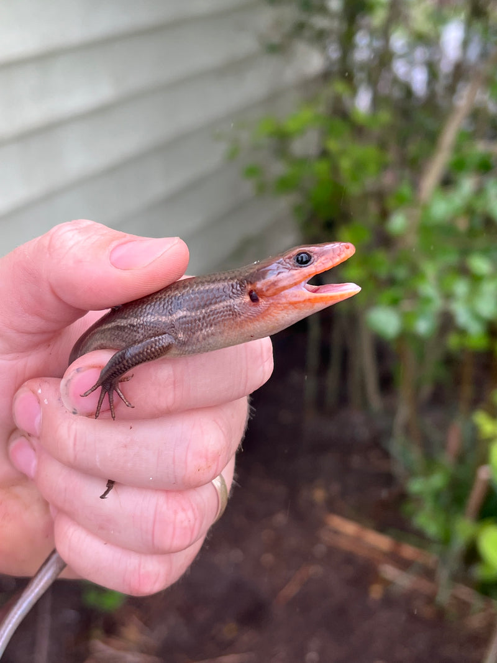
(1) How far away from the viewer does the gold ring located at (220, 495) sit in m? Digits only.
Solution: 0.250
